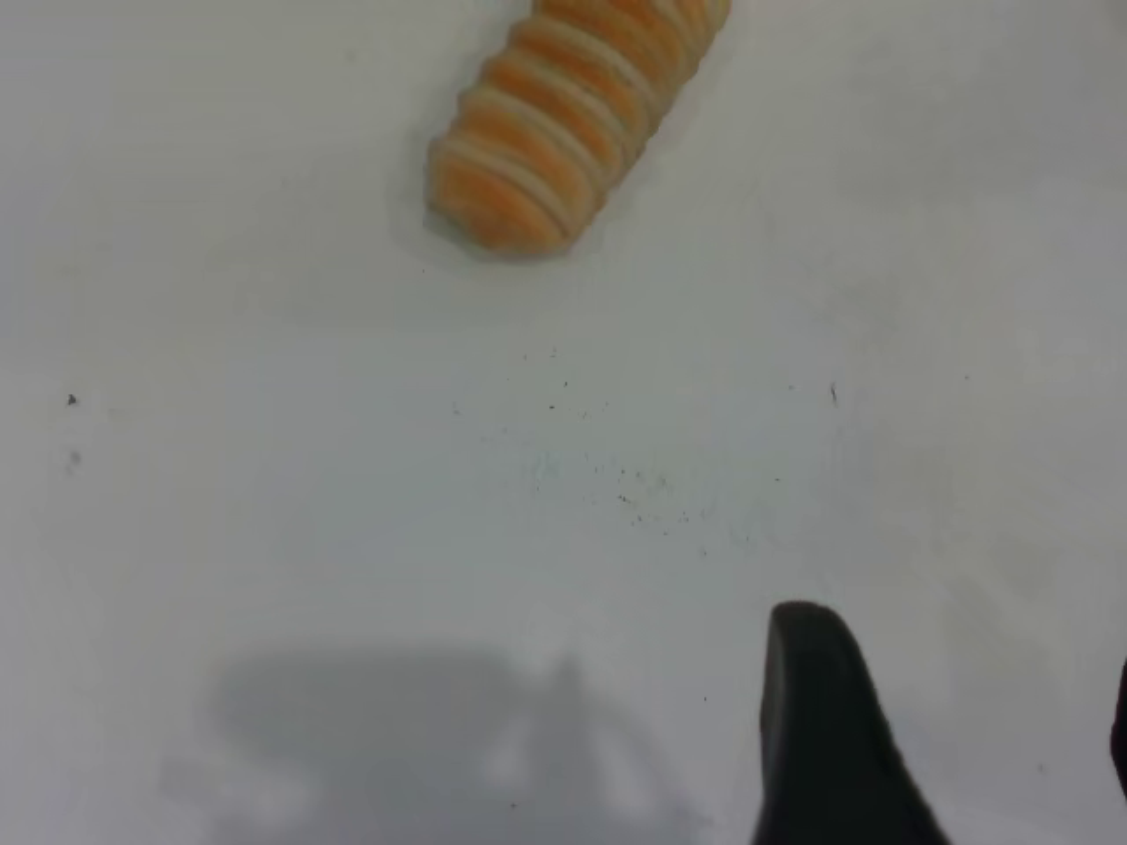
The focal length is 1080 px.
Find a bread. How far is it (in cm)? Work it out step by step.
Position in the image: (557, 115)
Edge pixels: (503, 49), (642, 149)
Apparent size = √((642 - 503)² + (149 - 49)²) = 171 px
Physical size ≈ 6.1 cm
Distance from the camera = focal length · physical size / apparent size = 1080 · 6.1 / 171 = 38.5 cm
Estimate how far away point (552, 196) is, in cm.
37.3
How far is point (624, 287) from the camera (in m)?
0.406
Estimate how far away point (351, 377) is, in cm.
38.4
